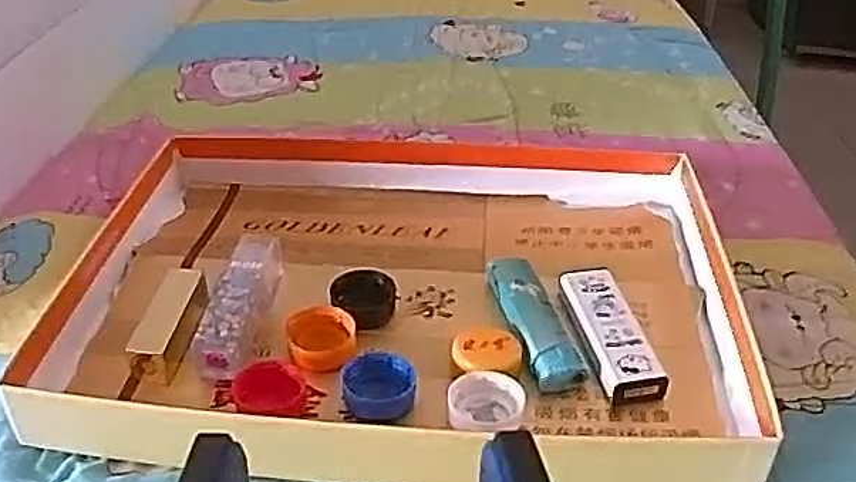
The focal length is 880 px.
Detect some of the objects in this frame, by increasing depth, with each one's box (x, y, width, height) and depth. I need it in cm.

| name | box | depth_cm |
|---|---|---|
| plastic bottle cap | [446, 371, 83, 61] | 35.1 |
| plastic bottle cap | [340, 351, 77, 71] | 35.9 |
| plastic bottle cap | [229, 358, 81, 60] | 36.0 |
| plastic bottle cap | [451, 327, 74, 47] | 36.2 |
| clear plastic container | [191, 236, 93, 148] | 36.5 |
| small wooden block | [127, 267, 81, 115] | 36.6 |
| plastic bottle cap | [284, 306, 74, 68] | 38.6 |
| plastic bottle cap | [328, 269, 70, 64] | 40.1 |

